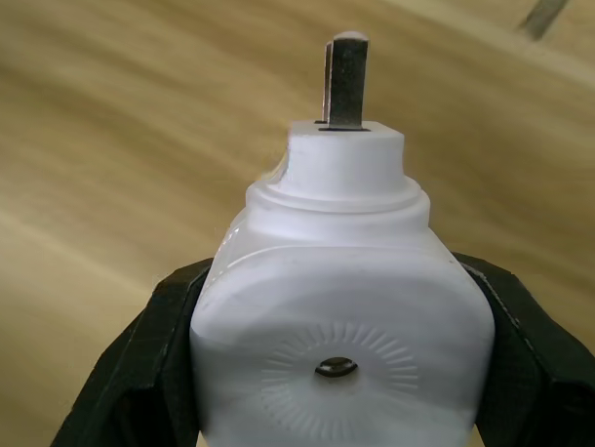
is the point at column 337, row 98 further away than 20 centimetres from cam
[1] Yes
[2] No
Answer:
[2] No
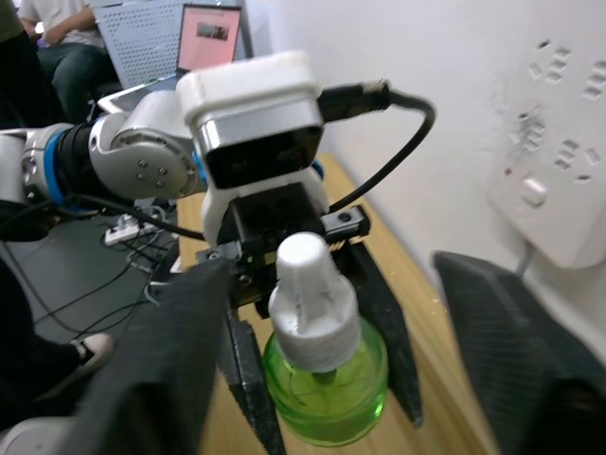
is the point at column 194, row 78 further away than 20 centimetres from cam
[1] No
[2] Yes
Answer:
[1] No
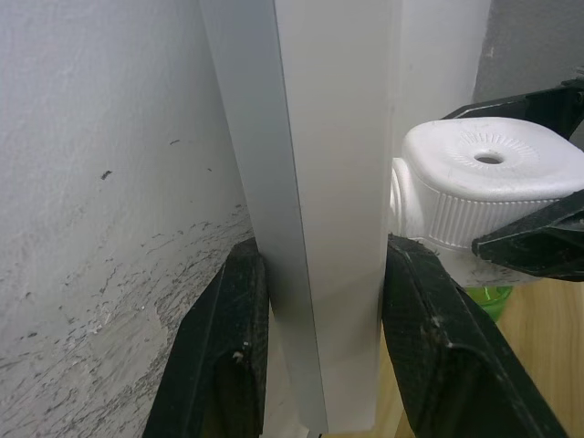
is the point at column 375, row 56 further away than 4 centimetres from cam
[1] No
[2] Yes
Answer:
[2] Yes
